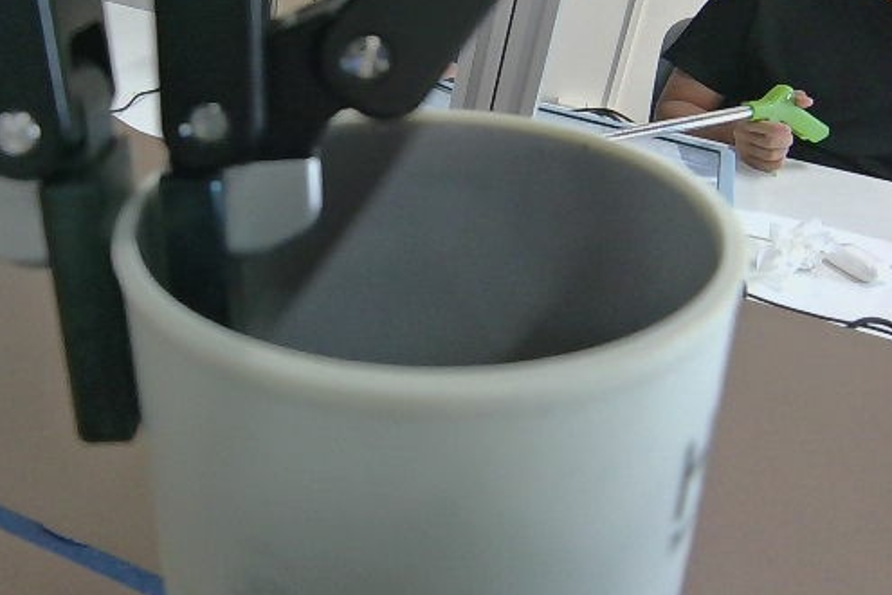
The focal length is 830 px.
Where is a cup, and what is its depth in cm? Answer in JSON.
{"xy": [449, 411], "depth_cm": 8.5}
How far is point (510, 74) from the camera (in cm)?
59.0
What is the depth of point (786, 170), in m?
1.181
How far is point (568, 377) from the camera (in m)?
0.087
